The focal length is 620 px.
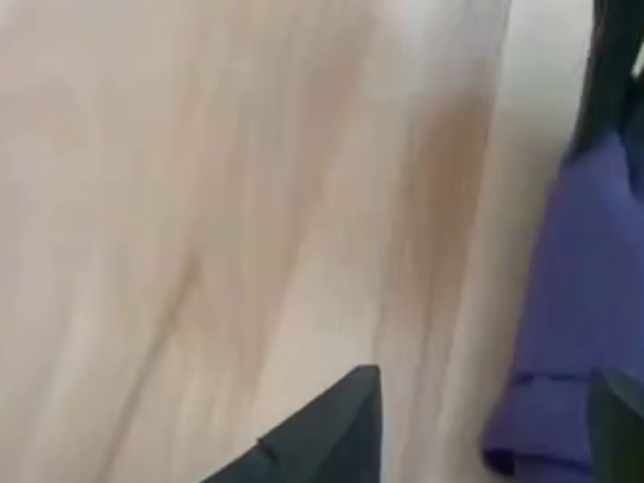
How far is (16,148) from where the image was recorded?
0.167 metres

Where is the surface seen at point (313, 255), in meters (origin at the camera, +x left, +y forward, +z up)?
(0.002, 0.170, -0.004)

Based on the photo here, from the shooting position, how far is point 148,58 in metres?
0.186

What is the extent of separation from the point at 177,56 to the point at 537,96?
4.60 inches

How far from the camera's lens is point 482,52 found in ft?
0.702

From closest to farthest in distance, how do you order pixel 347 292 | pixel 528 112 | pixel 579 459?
pixel 579 459 < pixel 347 292 < pixel 528 112

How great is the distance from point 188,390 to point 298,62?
10.3 centimetres

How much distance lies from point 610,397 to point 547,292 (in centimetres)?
7.9

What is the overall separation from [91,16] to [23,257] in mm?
73

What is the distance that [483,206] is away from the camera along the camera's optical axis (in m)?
0.188

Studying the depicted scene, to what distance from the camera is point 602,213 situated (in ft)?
0.561

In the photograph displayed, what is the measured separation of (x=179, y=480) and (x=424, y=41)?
0.503 ft

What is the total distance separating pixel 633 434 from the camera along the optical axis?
0.257 feet

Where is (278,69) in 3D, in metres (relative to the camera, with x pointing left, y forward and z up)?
(0.012, 0.194, 0.051)

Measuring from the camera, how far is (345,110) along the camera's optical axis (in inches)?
7.57

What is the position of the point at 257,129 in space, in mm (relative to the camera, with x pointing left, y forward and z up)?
(17, 183, 31)

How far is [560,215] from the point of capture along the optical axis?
0.568 feet

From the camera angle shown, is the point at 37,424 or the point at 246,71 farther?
the point at 246,71

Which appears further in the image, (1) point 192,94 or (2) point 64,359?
(1) point 192,94

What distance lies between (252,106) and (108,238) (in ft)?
0.181

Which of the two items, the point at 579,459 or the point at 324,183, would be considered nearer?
the point at 579,459

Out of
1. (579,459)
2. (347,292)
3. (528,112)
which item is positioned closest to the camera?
(579,459)

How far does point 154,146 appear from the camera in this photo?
0.175m
